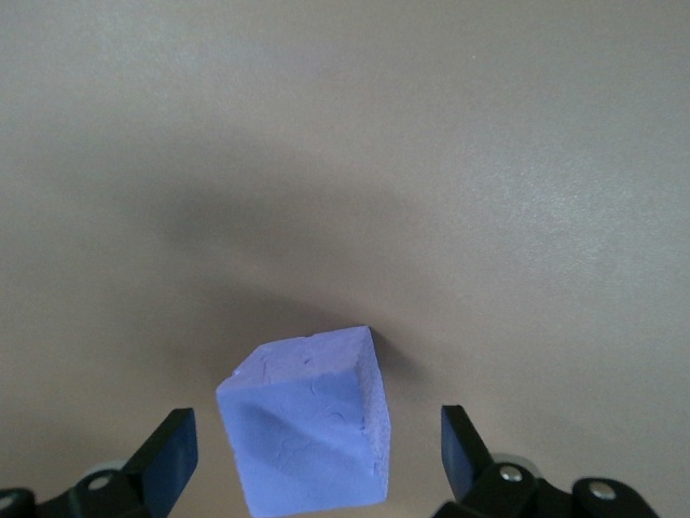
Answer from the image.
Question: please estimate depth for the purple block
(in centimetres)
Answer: 15.1

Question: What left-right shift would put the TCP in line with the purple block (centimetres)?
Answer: left by 0.5

